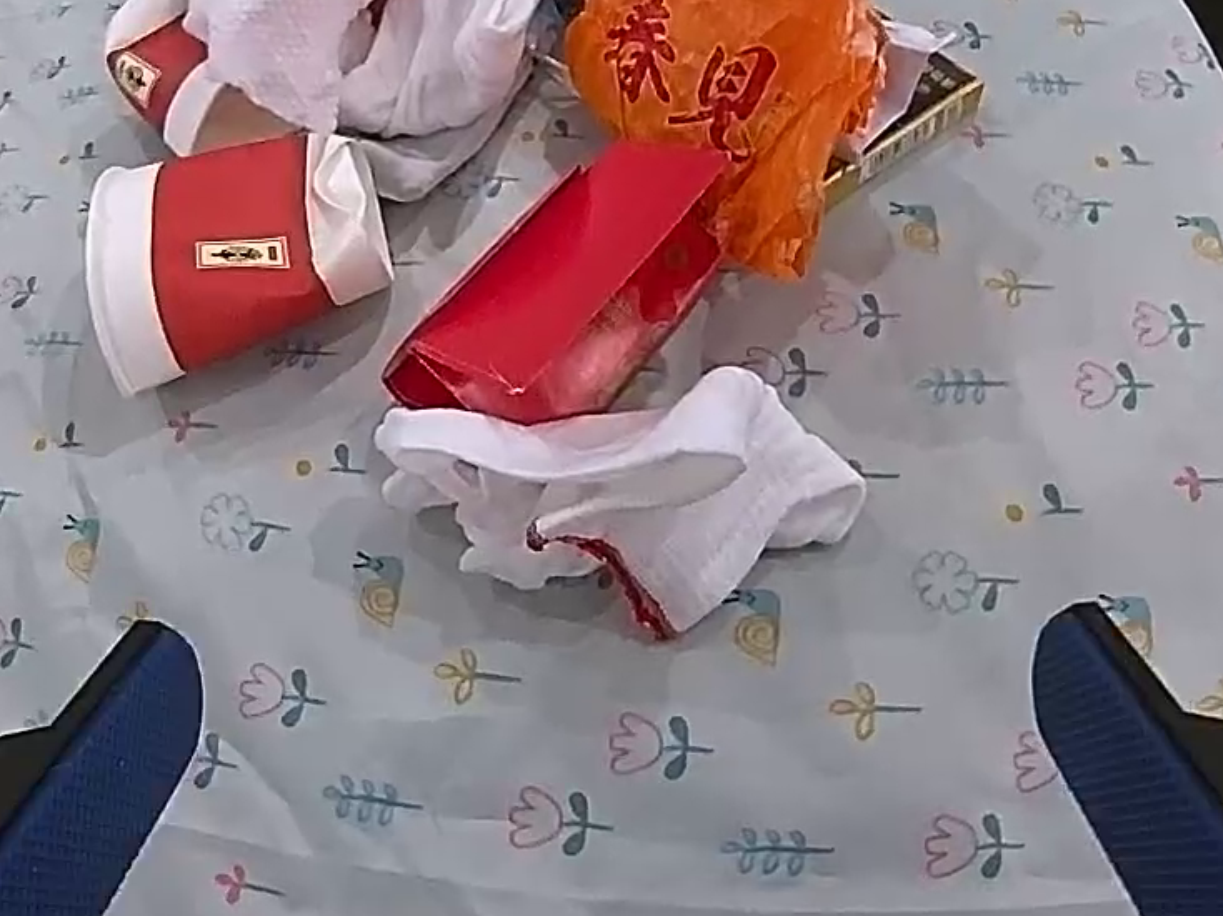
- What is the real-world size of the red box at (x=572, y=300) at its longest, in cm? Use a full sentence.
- End to end, the red box at (x=572, y=300) spans about 9.3 cm.
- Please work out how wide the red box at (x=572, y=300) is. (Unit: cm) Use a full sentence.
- The span of the red box at (x=572, y=300) from edge to edge is 5.1 cm.
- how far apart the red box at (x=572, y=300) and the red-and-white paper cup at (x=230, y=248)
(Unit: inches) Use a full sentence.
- In the real scene, the red box at (x=572, y=300) and the red-and-white paper cup at (x=230, y=248) are separated by 4.3 in, point to point.
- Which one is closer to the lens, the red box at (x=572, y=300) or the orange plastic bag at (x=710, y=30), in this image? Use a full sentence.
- Measured from the camera, the closer of the red box at (x=572, y=300) and the orange plastic bag at (x=710, y=30) is the red box.
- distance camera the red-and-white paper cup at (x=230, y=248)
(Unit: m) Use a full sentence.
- The red-and-white paper cup at (x=230, y=248) appears at a camera distance of 0.284 m.
